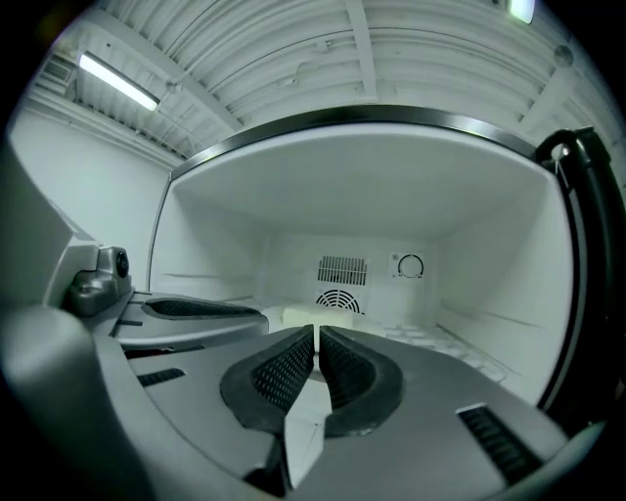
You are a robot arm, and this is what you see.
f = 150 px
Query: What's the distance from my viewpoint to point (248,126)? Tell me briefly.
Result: Seen from the camera, point (248,126) lies at a depth of 180.3 cm.
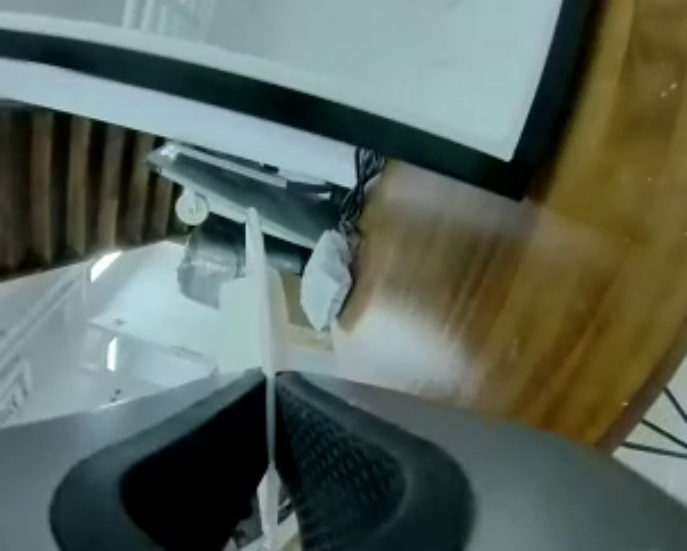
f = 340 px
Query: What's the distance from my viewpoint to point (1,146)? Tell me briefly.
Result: Seen from the camera, point (1,146) lies at a depth of 161.5 cm.
